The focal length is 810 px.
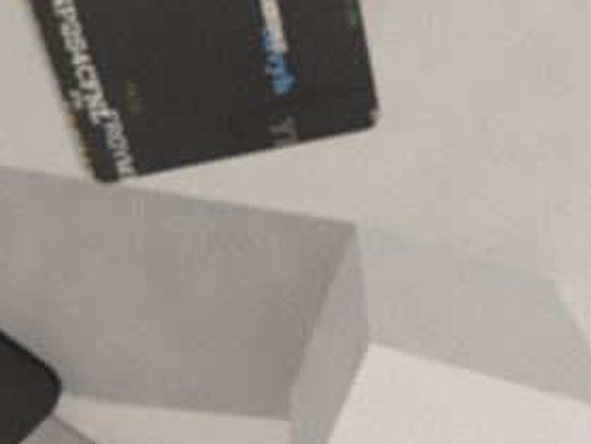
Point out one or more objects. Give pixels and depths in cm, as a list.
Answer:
- cube (441,411): 12.1 cm
- key (11,406): 16.8 cm

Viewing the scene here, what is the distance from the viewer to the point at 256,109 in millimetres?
143

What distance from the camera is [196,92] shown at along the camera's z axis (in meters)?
0.14

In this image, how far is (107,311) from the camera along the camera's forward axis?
0.16 metres

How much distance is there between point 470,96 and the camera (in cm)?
14.2

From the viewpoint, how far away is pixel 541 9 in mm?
135

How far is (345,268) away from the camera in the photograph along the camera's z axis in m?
0.15
